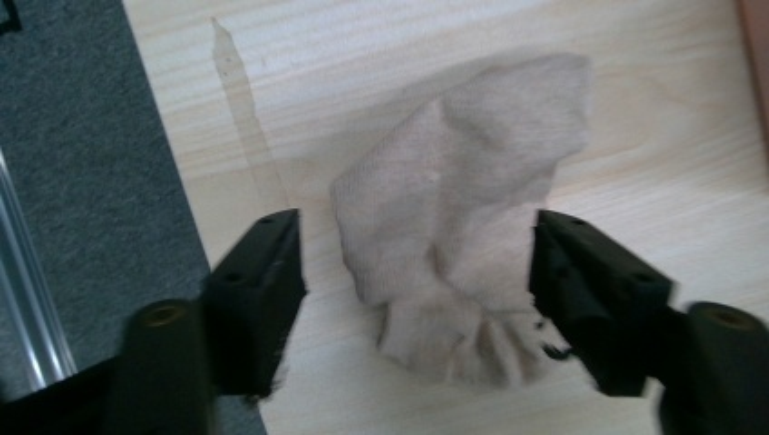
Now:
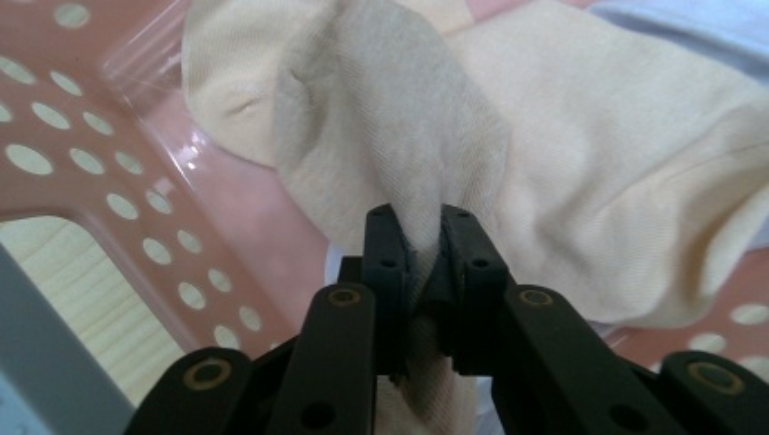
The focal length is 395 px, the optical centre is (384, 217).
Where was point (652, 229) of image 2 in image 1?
out of view
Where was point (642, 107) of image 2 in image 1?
out of view
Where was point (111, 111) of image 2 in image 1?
out of view
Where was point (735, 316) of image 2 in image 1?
out of view
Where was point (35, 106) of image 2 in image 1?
out of view
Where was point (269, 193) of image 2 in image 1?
out of view
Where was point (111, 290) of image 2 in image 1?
out of view
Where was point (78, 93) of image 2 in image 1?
out of view
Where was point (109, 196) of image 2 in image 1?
out of view
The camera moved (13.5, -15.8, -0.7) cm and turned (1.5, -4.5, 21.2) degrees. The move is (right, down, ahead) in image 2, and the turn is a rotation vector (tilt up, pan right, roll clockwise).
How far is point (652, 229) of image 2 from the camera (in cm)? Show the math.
Same point in image 1: out of view, so can't triangulate
Depth by eye ≈ 11.4 cm
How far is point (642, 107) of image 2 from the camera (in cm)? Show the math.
Same point in image 1: out of view, so can't triangulate
Depth by eye ≈ 10.7 cm
